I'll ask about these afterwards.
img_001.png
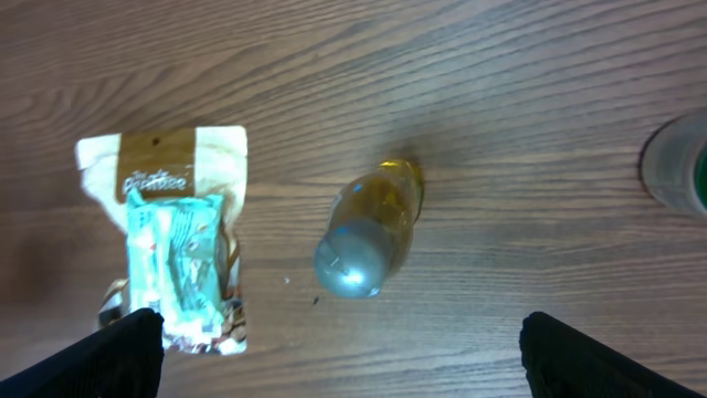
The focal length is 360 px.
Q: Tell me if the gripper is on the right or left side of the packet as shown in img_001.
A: Right.
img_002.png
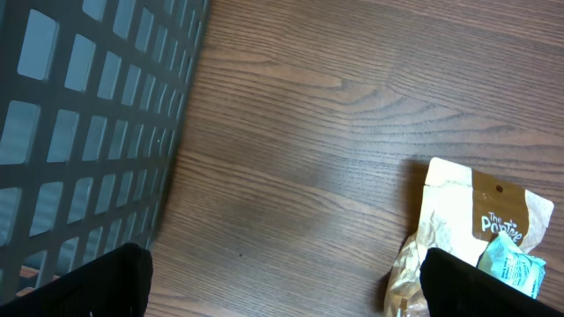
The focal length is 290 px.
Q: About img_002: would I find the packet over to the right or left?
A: Right.
